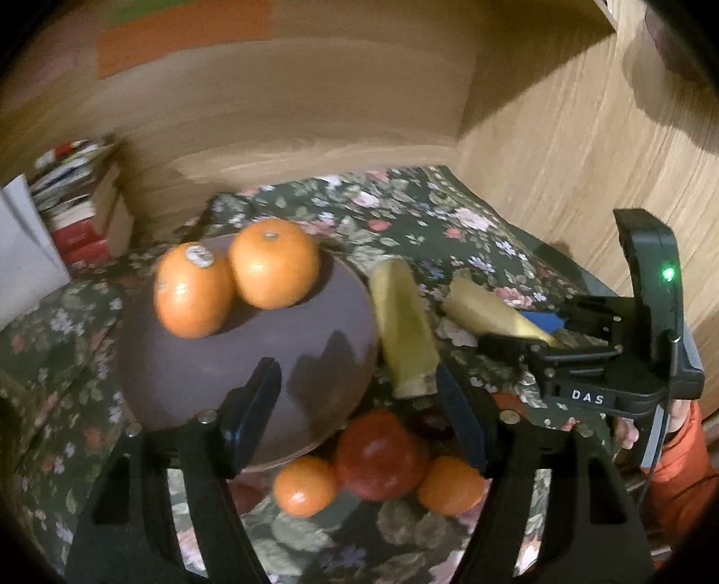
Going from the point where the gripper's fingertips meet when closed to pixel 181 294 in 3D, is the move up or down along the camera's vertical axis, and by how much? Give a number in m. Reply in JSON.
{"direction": "up", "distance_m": 0.032}

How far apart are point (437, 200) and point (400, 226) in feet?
0.406

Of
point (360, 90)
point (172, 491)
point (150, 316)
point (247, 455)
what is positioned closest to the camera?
point (247, 455)

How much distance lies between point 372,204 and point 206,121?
23.7 cm

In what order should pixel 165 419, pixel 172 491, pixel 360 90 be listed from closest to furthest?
pixel 172 491 < pixel 165 419 < pixel 360 90

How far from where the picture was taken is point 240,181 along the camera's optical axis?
318 mm

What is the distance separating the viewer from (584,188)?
24.1 centimetres

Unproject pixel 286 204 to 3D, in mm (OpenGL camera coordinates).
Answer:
(-92, 107, -324)

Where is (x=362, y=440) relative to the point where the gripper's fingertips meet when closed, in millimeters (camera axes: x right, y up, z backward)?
(1, -36, 14)

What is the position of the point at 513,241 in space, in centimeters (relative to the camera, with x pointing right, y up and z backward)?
(20.1, 6.4, -31.9)

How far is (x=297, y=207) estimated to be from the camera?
31.8 cm

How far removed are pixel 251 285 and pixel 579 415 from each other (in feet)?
0.871

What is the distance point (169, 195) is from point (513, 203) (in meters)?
0.481

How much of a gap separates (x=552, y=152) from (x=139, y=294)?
48.0cm

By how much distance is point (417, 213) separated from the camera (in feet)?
1.091

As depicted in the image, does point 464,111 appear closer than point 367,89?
No

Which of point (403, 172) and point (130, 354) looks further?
point (403, 172)

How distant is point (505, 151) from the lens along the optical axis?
333mm

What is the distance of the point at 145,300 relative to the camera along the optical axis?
0.572 ft

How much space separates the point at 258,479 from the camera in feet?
0.403

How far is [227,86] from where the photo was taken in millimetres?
222

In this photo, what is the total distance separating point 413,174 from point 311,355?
13.39 inches

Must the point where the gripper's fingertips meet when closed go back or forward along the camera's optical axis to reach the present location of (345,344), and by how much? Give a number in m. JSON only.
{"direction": "forward", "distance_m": 0.052}

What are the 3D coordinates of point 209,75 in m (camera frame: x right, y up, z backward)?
(-0.165, 0.236, -0.200)

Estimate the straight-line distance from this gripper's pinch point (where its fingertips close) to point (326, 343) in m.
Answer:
0.059

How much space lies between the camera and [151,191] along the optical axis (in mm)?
260
